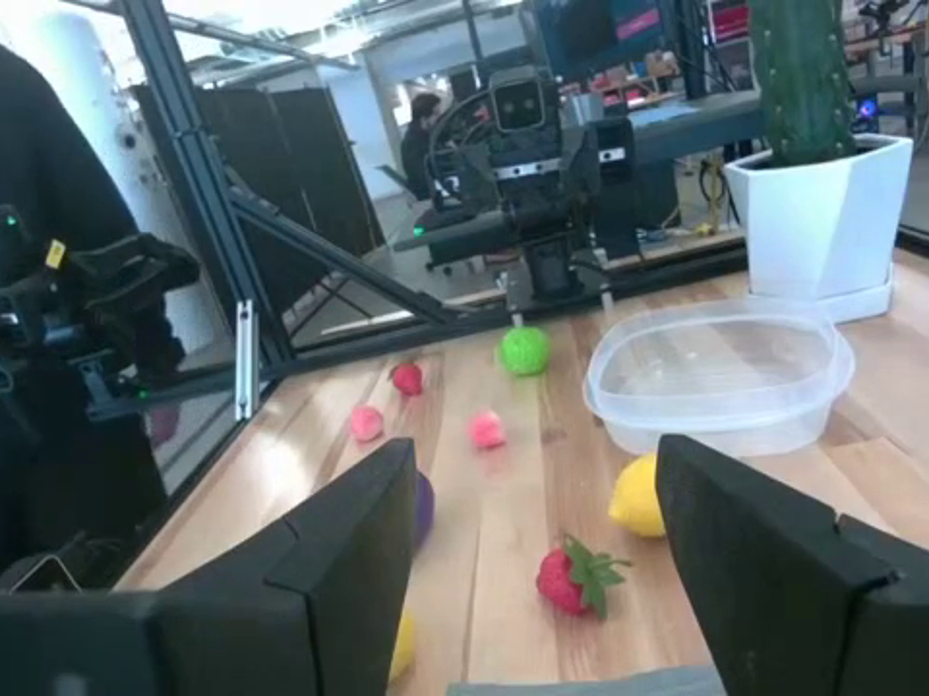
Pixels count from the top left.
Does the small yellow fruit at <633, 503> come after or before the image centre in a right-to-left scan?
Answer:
before
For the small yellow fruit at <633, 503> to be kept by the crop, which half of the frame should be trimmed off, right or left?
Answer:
left
